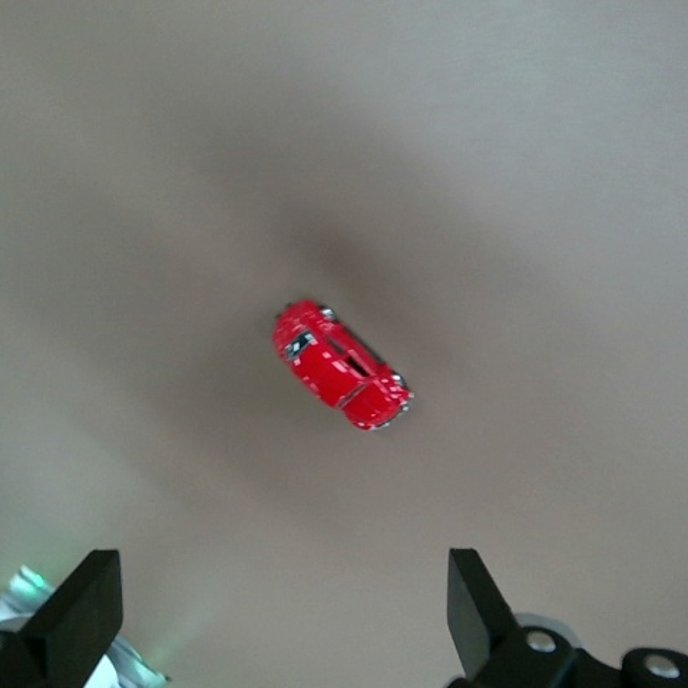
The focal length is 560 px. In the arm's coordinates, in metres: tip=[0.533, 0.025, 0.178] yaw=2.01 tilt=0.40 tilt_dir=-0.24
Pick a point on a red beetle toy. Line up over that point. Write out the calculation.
Red beetle toy: at (340, 369)
Spot straight below the gripper: (382, 338)
Error right in the picture ≈ -0.018 m
Error up in the picture ≈ -0.005 m
Picture right, in the arm's axes = (cos(yaw), sin(yaw)) = (cos(2.01), sin(2.01)) = (-0.425, 0.905)
Picture up, in the arm's axes = (-sin(yaw), cos(yaw)) = (-0.905, -0.425)
Move = error right × picture right + error up × picture up = -0.018 × (-0.425, 0.905) + (-0.005) × (-0.905, -0.425) = (0.012, -0.014) m
New position = tip + move = (0.533, 0.025) + (0.012, -0.014) = (0.545, 0.011) m
Distance to move = √(0.012² + (-0.014)²) = 0.018 m
Lined up before the move (within 0.02 m)? 0.018 < 0.02, so yes
